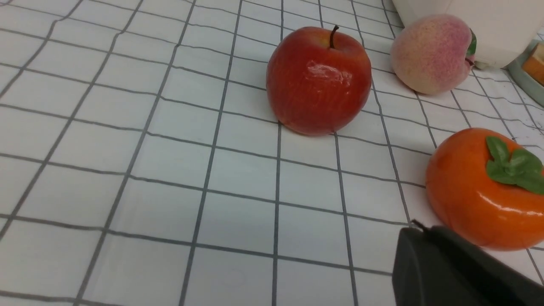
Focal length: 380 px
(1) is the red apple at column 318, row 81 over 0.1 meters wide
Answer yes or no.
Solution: no
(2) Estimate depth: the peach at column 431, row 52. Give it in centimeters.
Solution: ~34.7 centimeters
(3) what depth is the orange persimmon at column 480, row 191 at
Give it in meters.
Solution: ~0.229 meters
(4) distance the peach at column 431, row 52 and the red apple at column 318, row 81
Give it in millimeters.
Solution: ~153 millimeters
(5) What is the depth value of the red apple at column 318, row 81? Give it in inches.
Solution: ~10.0 inches
